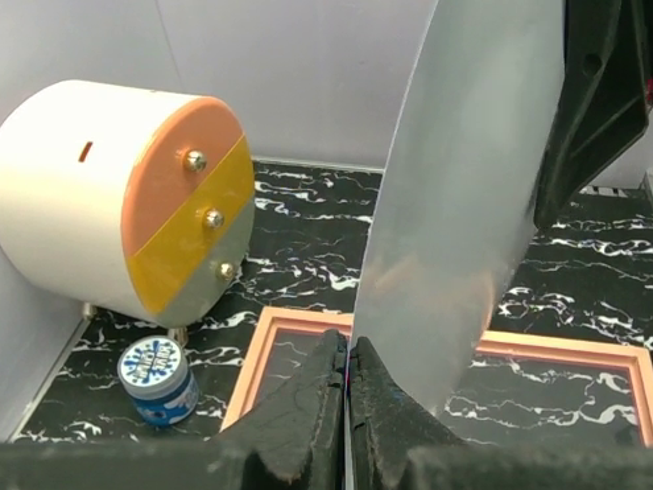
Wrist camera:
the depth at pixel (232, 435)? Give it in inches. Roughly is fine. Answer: about 3 in
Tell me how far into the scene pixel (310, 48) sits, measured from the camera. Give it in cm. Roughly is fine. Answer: about 84 cm
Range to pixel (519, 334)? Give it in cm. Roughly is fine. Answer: about 63 cm
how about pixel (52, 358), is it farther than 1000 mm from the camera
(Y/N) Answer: N
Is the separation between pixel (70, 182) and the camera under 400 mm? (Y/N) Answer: N
